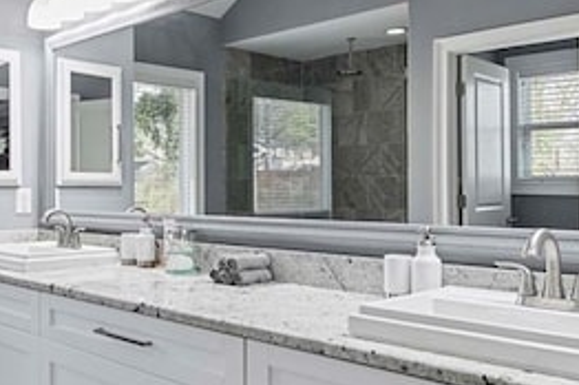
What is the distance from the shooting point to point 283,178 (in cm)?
220

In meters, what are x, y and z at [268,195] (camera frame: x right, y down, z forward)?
(-0.08, 0.01, 2.26)

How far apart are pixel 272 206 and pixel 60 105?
1354 millimetres

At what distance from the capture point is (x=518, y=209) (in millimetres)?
1708

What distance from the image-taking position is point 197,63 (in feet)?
8.08

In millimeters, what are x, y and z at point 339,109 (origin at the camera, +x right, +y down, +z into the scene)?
(134, -242, 2013)

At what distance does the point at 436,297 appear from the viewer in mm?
1571

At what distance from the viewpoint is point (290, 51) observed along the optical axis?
2.16m

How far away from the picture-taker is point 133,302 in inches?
66.4

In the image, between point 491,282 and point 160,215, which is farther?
point 160,215

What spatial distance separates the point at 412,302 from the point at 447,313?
8cm

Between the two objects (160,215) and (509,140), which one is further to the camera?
(160,215)

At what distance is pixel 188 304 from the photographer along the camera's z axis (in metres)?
1.66

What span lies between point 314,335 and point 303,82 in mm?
973

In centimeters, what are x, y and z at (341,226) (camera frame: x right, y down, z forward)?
(14, 10, 204)

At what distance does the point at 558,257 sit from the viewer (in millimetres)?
1449

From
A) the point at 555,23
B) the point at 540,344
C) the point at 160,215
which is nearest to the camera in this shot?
the point at 540,344

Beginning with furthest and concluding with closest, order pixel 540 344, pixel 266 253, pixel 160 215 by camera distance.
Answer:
pixel 160 215 > pixel 266 253 > pixel 540 344

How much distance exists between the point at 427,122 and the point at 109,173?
4.85ft

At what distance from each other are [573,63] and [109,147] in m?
1.83

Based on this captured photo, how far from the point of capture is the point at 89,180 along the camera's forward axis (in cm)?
291

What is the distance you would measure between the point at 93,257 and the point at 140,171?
39cm

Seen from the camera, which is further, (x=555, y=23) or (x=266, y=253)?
(x=266, y=253)
